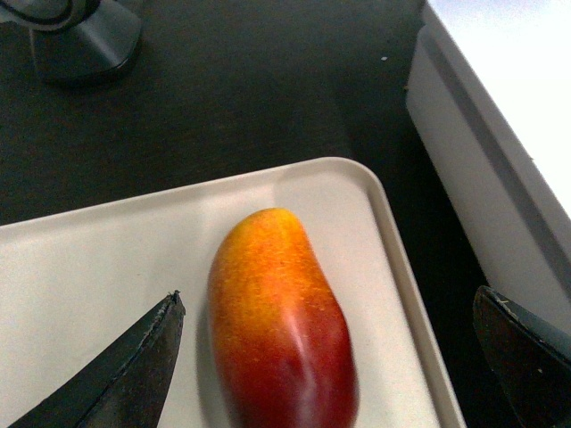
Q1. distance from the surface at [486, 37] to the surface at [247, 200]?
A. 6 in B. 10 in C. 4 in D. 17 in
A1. A

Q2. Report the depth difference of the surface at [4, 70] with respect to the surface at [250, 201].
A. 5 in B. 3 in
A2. A

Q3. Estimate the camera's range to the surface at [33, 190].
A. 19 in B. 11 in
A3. B

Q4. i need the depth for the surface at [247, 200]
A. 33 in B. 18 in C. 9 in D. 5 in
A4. C

